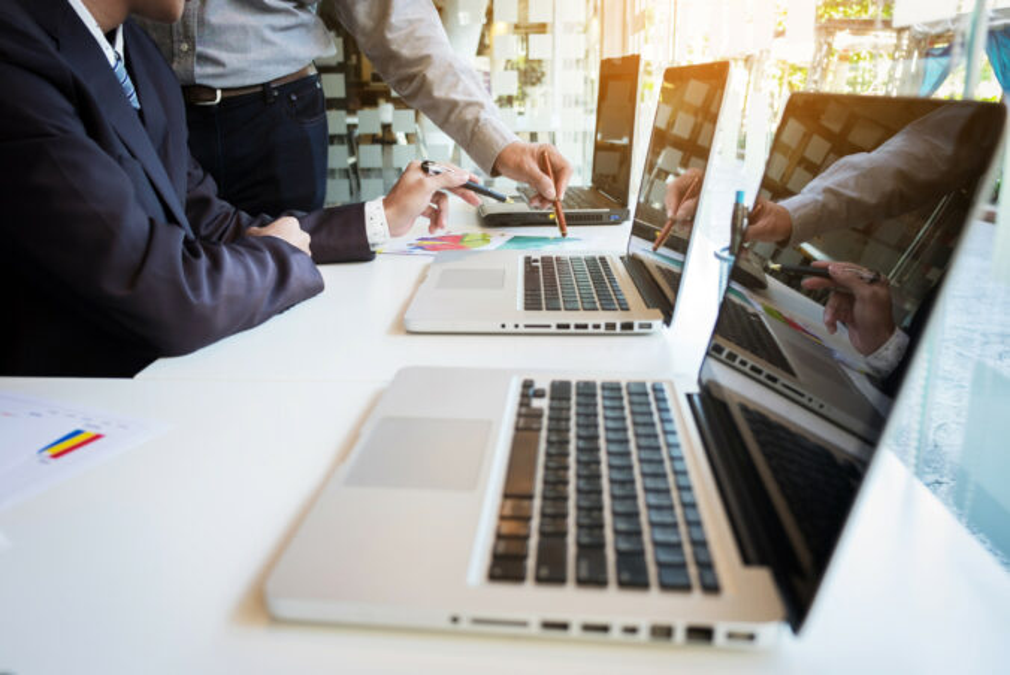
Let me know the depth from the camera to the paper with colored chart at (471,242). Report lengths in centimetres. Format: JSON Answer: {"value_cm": 120.9}
